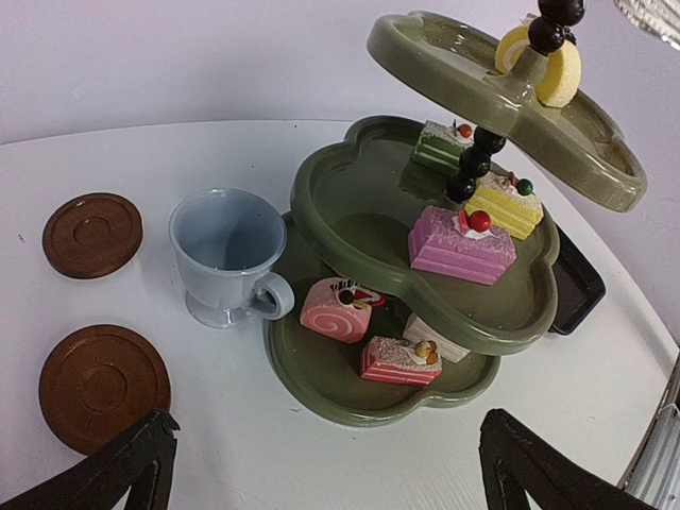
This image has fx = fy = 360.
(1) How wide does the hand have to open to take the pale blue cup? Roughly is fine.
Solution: The pale blue cup: about 8cm.
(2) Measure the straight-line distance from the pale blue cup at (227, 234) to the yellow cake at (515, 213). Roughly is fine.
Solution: They're about 24cm apart.
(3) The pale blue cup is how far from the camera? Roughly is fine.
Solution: Looks like 30cm.
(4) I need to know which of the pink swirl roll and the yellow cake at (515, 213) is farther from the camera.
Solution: The pink swirl roll is the farther one.
